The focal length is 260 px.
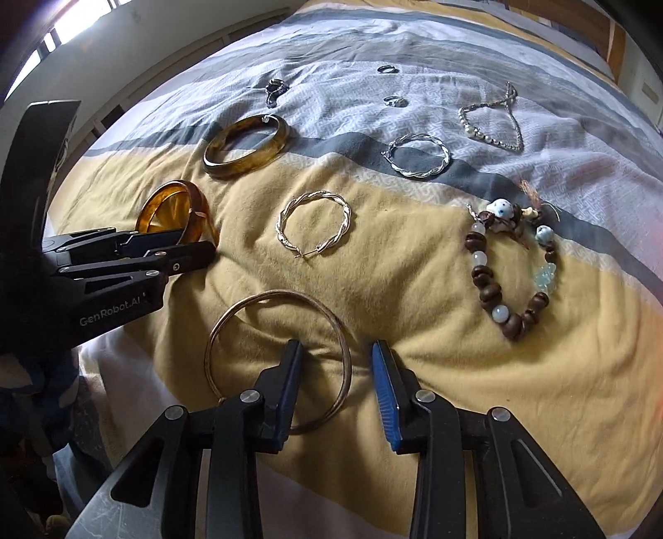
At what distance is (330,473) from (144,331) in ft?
0.44

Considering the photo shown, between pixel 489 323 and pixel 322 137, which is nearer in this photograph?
pixel 489 323

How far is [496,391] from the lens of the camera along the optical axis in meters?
0.08

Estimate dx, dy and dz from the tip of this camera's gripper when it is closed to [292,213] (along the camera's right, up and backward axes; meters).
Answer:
(-0.025, 0.074, -0.003)

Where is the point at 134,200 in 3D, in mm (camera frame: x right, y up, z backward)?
(-192, 78, -175)

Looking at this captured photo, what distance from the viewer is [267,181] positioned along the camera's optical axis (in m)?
0.15

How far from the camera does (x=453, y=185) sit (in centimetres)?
12.5

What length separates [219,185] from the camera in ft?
0.51

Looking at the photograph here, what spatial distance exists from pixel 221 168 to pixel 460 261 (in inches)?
6.58

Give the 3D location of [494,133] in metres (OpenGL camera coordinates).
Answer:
(0.120, 0.114, -0.144)

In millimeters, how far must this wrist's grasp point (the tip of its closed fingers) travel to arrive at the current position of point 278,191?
99

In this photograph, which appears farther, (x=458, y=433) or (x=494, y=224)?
(x=494, y=224)

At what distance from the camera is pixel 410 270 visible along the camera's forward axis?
0.11m

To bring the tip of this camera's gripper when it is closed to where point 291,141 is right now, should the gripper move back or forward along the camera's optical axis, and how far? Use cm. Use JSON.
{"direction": "forward", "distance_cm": 3.7}

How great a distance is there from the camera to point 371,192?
131 millimetres

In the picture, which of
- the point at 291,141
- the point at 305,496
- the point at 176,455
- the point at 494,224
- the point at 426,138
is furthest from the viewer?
the point at 291,141

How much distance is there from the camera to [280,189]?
14.4cm

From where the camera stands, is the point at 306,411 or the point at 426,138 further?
the point at 426,138

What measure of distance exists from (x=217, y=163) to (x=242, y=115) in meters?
0.08

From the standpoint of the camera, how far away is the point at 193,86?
319 mm

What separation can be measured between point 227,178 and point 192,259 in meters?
0.07

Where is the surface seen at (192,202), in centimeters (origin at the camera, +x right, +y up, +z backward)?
(-9.5, 5.2, -14.1)

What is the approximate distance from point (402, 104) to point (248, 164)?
0.435 ft

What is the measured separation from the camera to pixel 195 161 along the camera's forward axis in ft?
0.57

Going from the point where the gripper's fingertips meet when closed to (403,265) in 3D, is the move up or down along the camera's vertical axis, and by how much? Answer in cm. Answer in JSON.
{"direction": "up", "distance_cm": 4.4}

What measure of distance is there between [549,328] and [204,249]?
0.611 ft

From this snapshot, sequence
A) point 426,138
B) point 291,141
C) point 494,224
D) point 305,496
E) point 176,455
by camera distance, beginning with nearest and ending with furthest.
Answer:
point 176,455 → point 305,496 → point 494,224 → point 426,138 → point 291,141
